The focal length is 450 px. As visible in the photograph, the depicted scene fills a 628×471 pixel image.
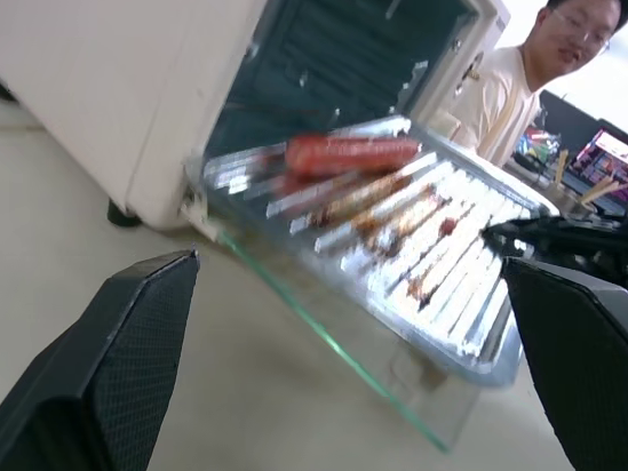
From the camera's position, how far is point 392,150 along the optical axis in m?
0.313

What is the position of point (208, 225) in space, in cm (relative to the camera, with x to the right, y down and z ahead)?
(-5.0, -0.5, 21.8)

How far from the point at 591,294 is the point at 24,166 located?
0.279m

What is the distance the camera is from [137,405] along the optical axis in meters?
0.071

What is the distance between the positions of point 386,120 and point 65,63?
10.10 inches

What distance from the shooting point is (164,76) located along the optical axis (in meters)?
0.199

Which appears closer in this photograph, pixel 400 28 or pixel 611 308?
pixel 611 308

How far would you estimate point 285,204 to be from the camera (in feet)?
0.726

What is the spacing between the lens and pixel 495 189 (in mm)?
369

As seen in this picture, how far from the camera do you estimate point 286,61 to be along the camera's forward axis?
1.576 feet

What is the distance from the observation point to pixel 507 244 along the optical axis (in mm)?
292

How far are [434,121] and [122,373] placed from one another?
1.399 ft

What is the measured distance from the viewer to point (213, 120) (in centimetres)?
19.8

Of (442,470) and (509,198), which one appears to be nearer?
(442,470)

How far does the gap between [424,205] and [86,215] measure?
0.201m

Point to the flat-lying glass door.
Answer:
(331,341)

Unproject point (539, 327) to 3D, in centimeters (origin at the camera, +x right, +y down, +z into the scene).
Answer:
(4.4, 1.8, 8.8)

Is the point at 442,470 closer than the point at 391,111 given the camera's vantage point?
Yes
